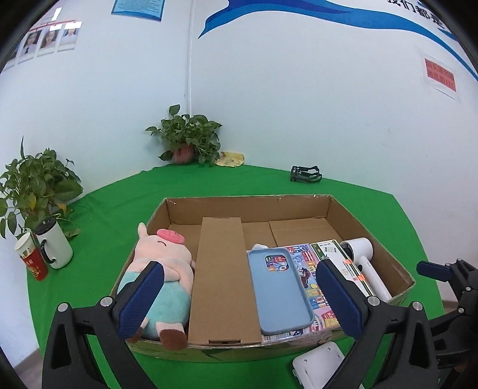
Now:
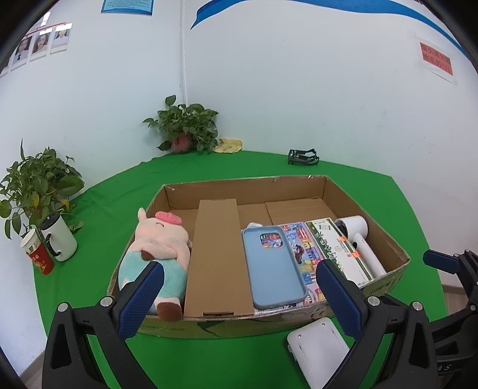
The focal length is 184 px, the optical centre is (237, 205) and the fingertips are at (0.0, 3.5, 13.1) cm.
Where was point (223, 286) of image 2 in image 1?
[229, 312]
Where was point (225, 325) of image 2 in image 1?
[230, 352]
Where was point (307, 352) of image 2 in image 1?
[312, 376]
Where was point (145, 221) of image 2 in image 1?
[145, 238]
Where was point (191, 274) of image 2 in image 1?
[194, 298]
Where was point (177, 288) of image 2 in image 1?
[181, 313]
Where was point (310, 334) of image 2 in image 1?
[315, 358]
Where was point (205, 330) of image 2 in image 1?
[209, 356]
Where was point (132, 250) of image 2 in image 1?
[132, 270]
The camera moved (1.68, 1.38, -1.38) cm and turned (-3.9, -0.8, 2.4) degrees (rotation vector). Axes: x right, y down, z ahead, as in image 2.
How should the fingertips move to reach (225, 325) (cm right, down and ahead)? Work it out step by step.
Match in image 1: (230, 352)
Lens distortion: too large to triangulate
Depth by eye ≈ 18.7 cm
Right of the camera ≈ -1.5 cm
Down from the camera ≈ 14.4 cm
From the fingertips = (right, down, depth) − fingertips = (-1.5, 14.4, 18.7) − (0.0, 3.5, 13.1) = (-1.5, 10.9, 5.6) cm
If I closed now, would that point be between the fingertips? no
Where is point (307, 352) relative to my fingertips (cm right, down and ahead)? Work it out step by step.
Match in image 1: (312, 376)
Lens distortion: too large to triangulate
Depth by eye ≈ 16.4 cm
Right of the camera ≈ 8.7 cm
Down from the camera ≈ 18.4 cm
From the fingertips = (right, down, depth) − fingertips = (8.7, 18.4, 16.4) − (0.0, 3.5, 13.1) = (8.7, 14.9, 3.3) cm
If I closed now, would that point be between the fingertips? no
